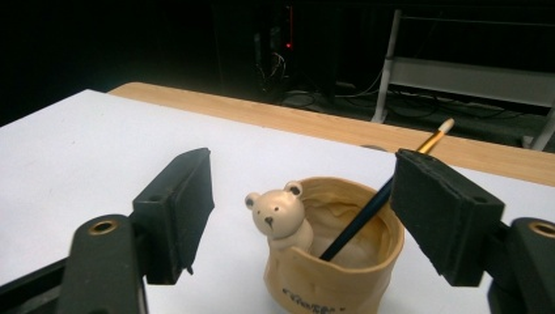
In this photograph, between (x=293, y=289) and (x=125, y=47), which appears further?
(x=125, y=47)

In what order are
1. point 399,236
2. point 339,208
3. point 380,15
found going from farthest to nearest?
point 380,15 → point 339,208 → point 399,236

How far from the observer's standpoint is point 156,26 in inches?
53.63

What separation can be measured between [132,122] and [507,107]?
2029 mm

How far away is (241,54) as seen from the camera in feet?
4.962

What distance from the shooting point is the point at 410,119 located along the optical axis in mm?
1729

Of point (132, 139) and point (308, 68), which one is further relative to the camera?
point (308, 68)

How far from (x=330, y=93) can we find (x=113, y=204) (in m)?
1.544

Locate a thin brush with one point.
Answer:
[380,196]

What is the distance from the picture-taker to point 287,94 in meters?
2.045

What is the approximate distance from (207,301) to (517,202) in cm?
29.1

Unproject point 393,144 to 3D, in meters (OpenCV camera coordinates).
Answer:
(0.157, -0.018, 0.380)

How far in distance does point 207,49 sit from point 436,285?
4.714 feet

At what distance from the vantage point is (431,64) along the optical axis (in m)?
1.421

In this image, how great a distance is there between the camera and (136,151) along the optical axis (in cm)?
37.6

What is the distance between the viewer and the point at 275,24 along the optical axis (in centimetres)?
187.6

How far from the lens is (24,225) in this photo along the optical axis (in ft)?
0.925

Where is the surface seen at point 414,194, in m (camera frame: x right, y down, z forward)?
(0.044, 0.012, 0.090)
